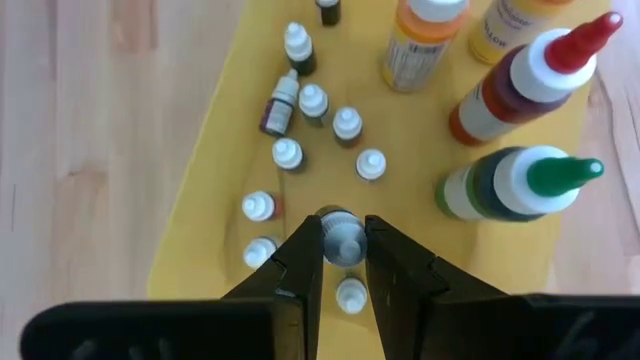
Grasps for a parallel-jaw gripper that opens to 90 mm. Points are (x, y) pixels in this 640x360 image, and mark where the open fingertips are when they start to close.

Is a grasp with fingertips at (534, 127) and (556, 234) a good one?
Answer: Yes

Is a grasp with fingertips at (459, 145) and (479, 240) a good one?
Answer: No

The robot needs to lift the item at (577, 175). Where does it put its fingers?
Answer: [[524, 134], [548, 229]]

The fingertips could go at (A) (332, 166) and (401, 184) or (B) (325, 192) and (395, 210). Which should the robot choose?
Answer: A

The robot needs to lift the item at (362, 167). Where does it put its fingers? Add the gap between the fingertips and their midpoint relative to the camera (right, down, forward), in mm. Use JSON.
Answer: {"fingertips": [[333, 200], [404, 140]], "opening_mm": 61, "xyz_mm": [34, -5, 213]}

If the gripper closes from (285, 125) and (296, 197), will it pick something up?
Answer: Yes

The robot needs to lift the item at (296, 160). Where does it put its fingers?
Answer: [[266, 160], [319, 159]]

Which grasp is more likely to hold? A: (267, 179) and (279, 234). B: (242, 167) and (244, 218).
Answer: A

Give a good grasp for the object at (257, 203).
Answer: [[264, 237], [273, 178]]

